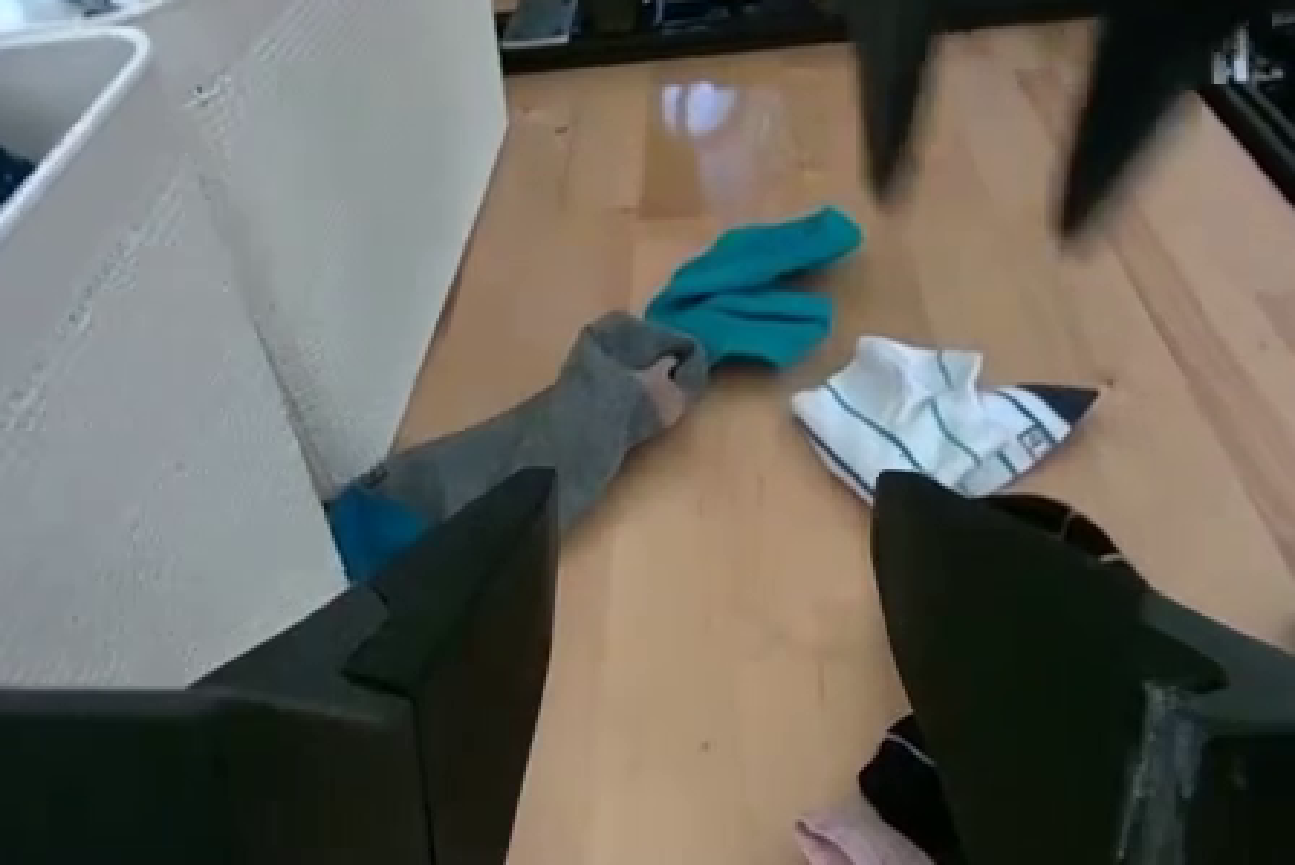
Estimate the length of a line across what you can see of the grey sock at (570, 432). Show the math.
Real size: about 14.0 cm
Edge pixels: (436, 522), (698, 347)
Size in pixels = sqrt((698 - 436)^2 + (522 - 347)^2) = 315 px
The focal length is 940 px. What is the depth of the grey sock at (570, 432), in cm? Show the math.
Depth = focal length * real size / size in pixels = 940 * 14.0 / 315 = 41.8 cm
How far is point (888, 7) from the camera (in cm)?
23.5
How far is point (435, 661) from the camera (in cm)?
6.4
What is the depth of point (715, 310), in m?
0.47
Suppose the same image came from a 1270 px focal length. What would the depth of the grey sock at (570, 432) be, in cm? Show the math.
Depth = focal length * real size / size in pixels = 1270 * 14.0 / 315 = 56.4 cm
